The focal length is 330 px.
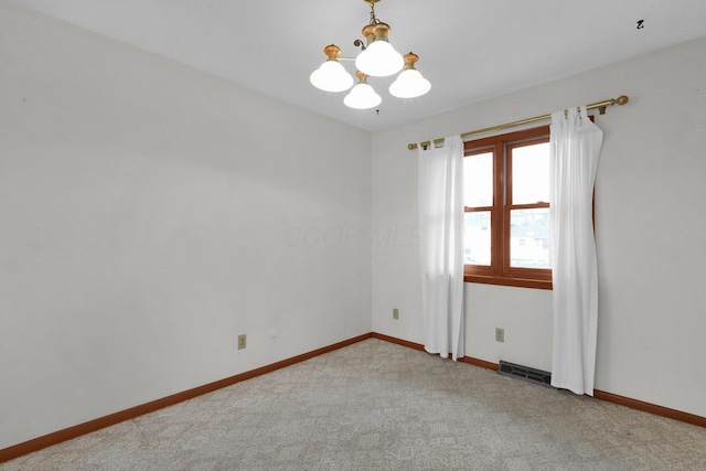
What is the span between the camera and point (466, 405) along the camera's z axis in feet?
8.22

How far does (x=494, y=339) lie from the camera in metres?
3.19

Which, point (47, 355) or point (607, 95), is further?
point (607, 95)

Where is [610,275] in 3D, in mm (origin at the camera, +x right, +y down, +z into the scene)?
(1982, 306, 2561)

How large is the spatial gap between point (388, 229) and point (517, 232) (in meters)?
1.43

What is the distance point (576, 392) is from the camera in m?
2.59

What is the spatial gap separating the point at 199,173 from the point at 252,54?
39.4 inches

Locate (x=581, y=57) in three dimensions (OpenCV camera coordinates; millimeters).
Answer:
(1702, -1320, 2475)

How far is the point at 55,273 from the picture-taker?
6.71ft

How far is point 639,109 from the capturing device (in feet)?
8.03

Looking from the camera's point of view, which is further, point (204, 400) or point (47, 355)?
point (204, 400)

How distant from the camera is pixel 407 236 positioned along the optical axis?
386cm

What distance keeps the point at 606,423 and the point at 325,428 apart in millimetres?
1891

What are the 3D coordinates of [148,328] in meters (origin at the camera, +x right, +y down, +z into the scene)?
(-1.48, 0.67, 2.41)

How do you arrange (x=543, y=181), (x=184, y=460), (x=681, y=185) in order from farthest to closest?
(x=543, y=181), (x=681, y=185), (x=184, y=460)

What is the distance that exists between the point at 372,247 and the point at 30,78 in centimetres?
328

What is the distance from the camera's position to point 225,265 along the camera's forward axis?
9.32ft

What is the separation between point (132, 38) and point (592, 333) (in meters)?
3.95

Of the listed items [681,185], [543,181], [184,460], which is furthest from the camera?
[543,181]

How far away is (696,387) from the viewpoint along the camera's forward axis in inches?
87.7

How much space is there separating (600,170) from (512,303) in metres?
1.32

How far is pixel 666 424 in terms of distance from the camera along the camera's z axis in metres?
2.24

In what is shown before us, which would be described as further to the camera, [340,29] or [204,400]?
[204,400]
